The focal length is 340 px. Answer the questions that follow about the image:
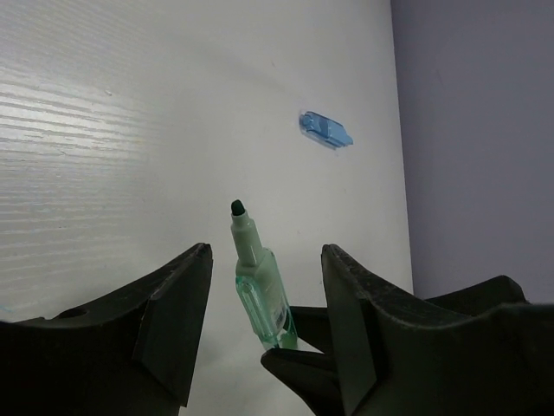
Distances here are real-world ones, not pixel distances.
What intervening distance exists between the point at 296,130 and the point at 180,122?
143 mm

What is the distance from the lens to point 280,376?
178 mm

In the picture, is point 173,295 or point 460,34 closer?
point 173,295

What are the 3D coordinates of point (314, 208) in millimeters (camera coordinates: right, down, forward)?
(36, -5, 349)

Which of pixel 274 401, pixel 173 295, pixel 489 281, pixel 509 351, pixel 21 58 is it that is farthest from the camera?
pixel 274 401

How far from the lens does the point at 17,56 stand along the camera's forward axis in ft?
0.47

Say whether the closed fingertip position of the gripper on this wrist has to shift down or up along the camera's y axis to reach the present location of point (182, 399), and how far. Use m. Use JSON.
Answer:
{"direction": "down", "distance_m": 0.042}

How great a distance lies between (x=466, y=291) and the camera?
175 mm

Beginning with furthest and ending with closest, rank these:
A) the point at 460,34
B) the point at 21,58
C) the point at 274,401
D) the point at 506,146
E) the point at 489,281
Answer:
the point at 460,34 > the point at 506,146 > the point at 274,401 > the point at 489,281 > the point at 21,58

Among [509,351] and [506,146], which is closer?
[509,351]

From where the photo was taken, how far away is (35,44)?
0.15m

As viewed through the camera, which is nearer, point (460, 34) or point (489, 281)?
point (489, 281)

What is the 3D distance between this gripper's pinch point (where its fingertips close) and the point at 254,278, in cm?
1.6

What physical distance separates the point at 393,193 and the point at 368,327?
1.808 feet

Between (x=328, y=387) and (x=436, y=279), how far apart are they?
1.971 feet

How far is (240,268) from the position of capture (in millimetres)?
157

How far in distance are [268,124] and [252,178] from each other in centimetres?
5.6

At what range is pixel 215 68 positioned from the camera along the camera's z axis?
0.24m

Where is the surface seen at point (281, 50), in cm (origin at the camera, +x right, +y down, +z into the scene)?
(0.2, -15.4, 31.9)

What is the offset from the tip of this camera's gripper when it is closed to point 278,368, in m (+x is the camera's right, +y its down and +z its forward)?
(0.005, 0.065, 0.027)

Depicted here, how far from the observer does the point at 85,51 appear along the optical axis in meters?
0.17

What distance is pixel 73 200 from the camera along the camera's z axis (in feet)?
0.51

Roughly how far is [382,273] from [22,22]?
1.592 feet

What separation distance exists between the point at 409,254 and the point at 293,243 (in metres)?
0.41

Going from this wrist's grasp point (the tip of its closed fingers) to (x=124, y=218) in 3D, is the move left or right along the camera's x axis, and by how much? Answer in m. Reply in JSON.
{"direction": "left", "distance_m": 0.076}

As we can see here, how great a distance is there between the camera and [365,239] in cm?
46.3

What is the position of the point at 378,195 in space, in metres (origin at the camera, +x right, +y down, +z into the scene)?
(0.153, -0.027, 0.521)
